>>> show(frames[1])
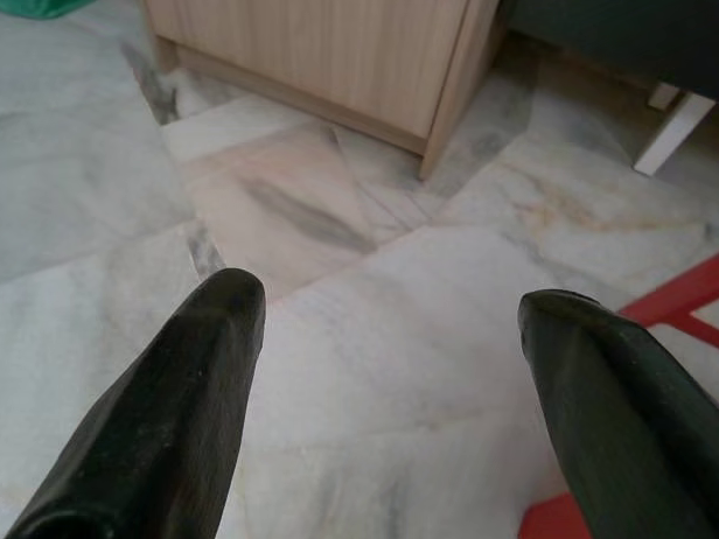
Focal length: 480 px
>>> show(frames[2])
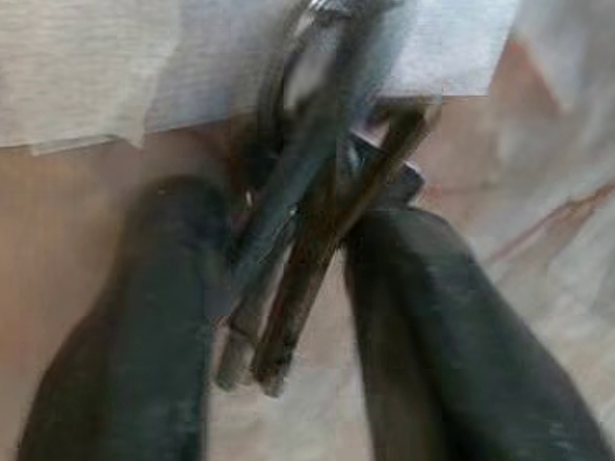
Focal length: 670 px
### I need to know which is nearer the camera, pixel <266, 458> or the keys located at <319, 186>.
the keys located at <319, 186>

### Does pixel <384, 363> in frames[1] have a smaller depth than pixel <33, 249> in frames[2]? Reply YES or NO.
NO

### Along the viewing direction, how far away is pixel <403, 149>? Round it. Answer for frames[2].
about 4 inches

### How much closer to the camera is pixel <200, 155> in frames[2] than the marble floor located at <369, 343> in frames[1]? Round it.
22 inches

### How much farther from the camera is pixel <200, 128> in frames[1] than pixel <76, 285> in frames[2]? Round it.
29 inches

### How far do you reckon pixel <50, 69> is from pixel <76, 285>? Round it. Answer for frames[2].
about 2 inches

